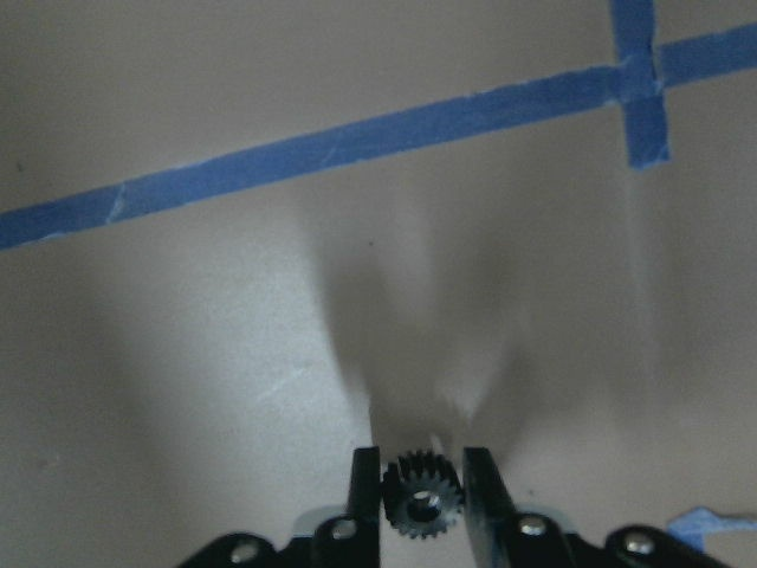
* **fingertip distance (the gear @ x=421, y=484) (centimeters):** 1.6
